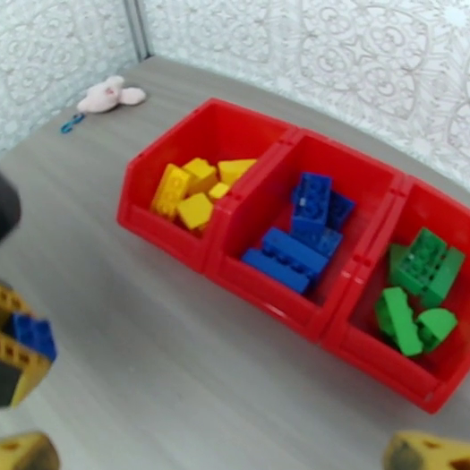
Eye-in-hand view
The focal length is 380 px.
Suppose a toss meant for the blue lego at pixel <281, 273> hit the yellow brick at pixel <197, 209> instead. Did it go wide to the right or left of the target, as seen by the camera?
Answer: left
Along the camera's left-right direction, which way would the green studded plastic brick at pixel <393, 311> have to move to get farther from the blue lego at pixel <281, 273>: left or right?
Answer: right
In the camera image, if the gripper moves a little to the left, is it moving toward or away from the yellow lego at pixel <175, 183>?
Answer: toward
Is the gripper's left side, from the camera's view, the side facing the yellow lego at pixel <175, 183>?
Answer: yes
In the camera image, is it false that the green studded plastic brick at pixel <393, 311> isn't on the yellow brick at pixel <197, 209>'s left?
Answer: no
